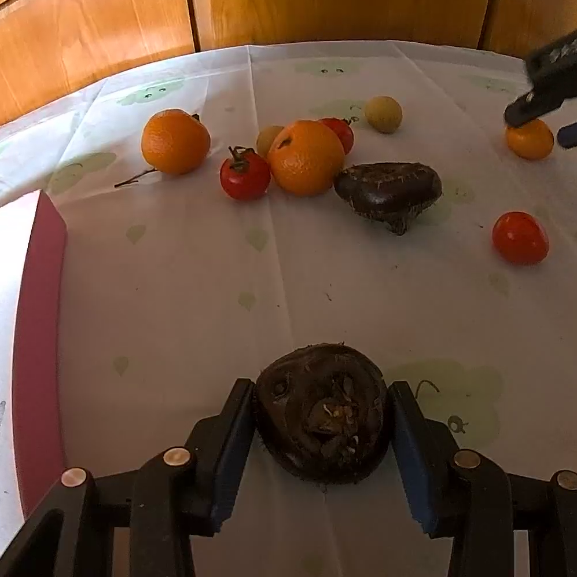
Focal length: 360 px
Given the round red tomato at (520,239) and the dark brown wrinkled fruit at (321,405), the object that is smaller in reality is the round red tomato.
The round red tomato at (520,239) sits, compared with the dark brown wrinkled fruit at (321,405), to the right in the photo.
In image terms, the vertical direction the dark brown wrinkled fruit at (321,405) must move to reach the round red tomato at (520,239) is up.
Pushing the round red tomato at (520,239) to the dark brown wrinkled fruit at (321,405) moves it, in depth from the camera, closer
